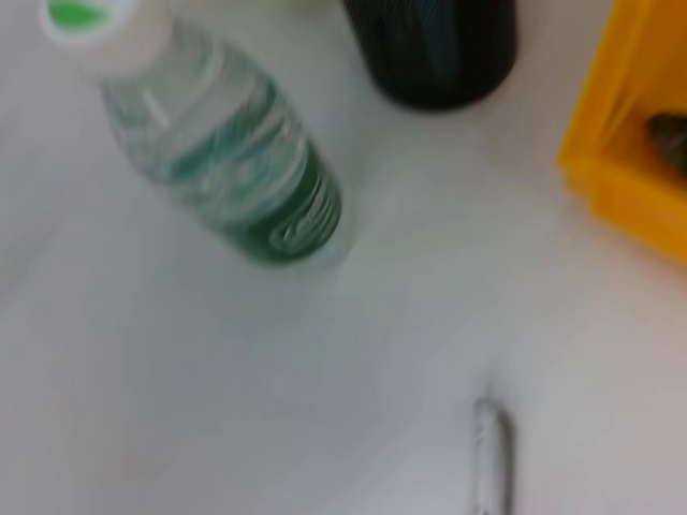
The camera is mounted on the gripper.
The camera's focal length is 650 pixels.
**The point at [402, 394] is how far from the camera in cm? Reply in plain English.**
From the viewpoint of this photo, the point at [402, 394] is 29.4 centimeters away.

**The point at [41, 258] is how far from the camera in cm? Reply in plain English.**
From the viewpoint of this photo, the point at [41, 258] is 36.5 centimeters away.

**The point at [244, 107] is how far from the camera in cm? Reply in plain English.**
From the viewpoint of this photo, the point at [244, 107] is 21.9 centimeters away.

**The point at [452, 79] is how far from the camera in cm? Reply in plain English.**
From the viewpoint of this photo, the point at [452, 79] is 31.7 centimeters away.

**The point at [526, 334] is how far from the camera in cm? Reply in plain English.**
From the viewpoint of this photo, the point at [526, 334] is 29.1 centimeters away.

